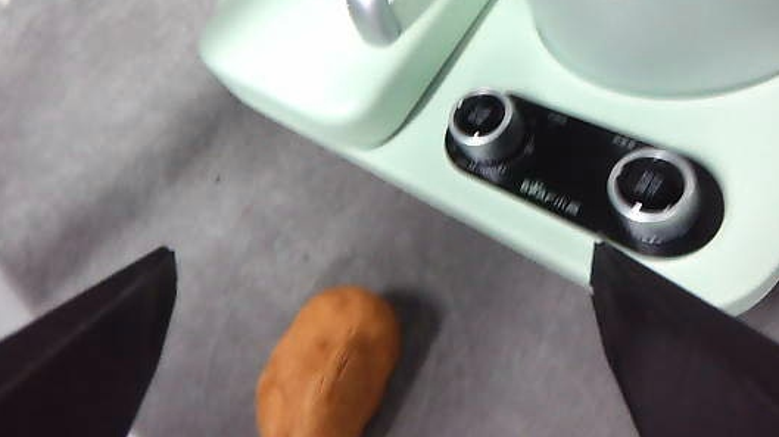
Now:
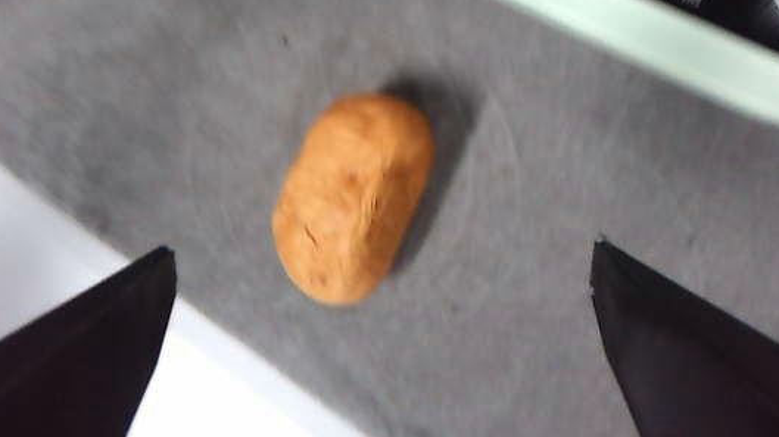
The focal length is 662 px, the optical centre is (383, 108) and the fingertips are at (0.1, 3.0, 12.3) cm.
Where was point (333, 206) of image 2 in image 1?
[304, 366]
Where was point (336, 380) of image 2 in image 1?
out of view
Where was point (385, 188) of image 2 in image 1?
[349, 355]
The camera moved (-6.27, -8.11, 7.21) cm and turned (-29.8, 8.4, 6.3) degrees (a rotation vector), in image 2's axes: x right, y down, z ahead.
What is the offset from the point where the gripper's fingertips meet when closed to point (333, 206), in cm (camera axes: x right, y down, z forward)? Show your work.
Same point in image 1: (304, 366)
Lens distortion: small
Without the rotation = (304, 366) rotated by (29.8, -8.4, -6.3) degrees = (219, 23)
Disparity in y = 23 - 206 = -183 px
Pixels from centre = 23 - 108 = -85 px
Depth = (focal length * move down - pixels from centre * move ahead) / disparity = (662 * (-8.11) - (-85) * 7.21) / (-183) = (-5368.82 - (-612.85)) / (-183) = -4755.97 / (-183) = 26.0 cm
Right of the camera = (x - centre x) * depth / focal length = (333 - 383) * 26.0 / 662 = -2.0 cm
Down from the camera = (y - centre y) * depth / focal length = (206 - 108) * 26.0 / 662 = 3.8 cm
From the fingertips = (right, down, depth) - fingertips = (-2.0, 3.8, 26.0) - (0.1, 3.0, 12.3) = (-2.1, 0.8, 13.7) cm
Between the fingers? no
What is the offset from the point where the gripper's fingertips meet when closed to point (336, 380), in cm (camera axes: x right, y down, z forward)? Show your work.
Same point in image 1: out of view, so can't triangulate
Depth ~ 31.2 cm
Right of the camera = (x - centre x) * depth / focal length = (336 - 383) * 31.2 / 662 = -2.2 cm
Down from the camera = (y - centre y) * depth / focal length = (380 - 108) * 31.2 / 662 = 12.8 cm
From the fingertips = (right, down, depth) - fingertips = (-2.2, 12.8, 31.2) - (0.1, 3.0, 12.3) = (-2.3, 9.8, 18.9) cm
Between the fingers? no
